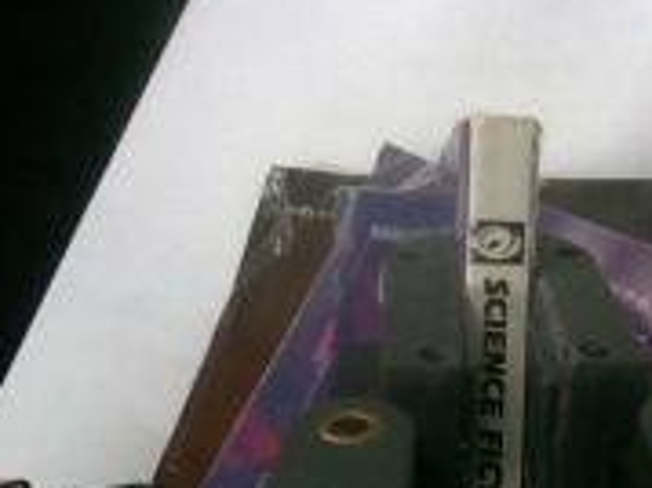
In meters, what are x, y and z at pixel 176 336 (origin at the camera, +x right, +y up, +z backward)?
(-0.072, -0.046, -0.397)

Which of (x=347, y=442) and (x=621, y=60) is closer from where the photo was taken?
(x=347, y=442)

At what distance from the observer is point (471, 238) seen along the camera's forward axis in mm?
92

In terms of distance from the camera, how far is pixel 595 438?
0.247ft

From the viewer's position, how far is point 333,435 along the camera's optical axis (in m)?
0.071

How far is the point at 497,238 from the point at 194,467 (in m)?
0.268

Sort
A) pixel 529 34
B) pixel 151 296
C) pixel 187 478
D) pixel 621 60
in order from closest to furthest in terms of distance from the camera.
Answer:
pixel 621 60, pixel 529 34, pixel 187 478, pixel 151 296

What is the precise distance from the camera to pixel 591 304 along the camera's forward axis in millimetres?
85

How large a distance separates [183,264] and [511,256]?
34.5 cm

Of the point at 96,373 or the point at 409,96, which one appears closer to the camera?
the point at 409,96

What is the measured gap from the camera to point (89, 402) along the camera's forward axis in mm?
431

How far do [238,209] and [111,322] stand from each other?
0.107 m

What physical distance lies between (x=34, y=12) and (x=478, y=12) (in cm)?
110.5

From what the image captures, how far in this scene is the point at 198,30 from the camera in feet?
1.769

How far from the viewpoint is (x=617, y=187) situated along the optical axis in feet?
0.761

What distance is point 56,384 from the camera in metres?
0.467

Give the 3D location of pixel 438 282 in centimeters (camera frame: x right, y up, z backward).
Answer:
(1.4, -0.5, -9.5)

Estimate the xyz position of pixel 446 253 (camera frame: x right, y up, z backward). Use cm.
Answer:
(1.7, -0.1, -10.8)

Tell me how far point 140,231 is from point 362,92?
6.89 inches

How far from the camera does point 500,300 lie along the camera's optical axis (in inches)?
3.56

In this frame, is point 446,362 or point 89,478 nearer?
point 446,362

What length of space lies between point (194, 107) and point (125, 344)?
15.1 cm

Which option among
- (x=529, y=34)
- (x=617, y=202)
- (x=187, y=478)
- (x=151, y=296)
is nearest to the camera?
(x=617, y=202)
